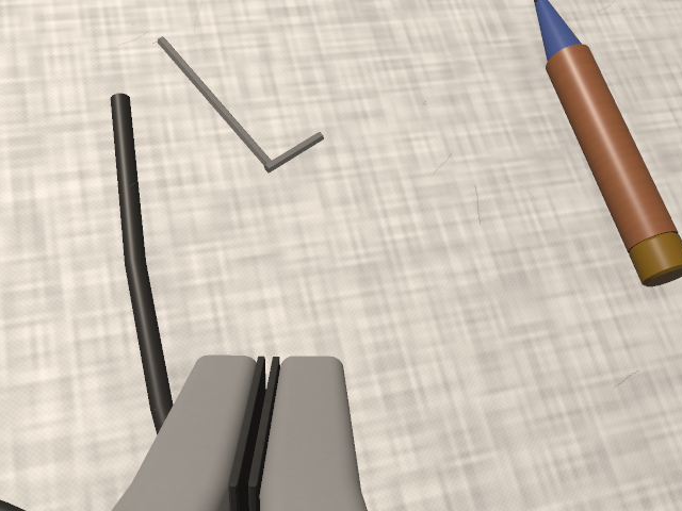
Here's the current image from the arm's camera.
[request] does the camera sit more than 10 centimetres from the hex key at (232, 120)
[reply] yes
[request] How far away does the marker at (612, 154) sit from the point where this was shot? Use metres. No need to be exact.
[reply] Close to 0.26 metres.
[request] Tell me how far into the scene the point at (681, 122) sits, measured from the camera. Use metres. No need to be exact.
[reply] It's roughly 0.29 metres from the lens.
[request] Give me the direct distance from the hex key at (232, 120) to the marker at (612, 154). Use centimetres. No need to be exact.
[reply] Roughly 13 centimetres.
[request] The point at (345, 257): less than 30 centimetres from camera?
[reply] yes
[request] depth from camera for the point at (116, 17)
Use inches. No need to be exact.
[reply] 11 inches from the camera.
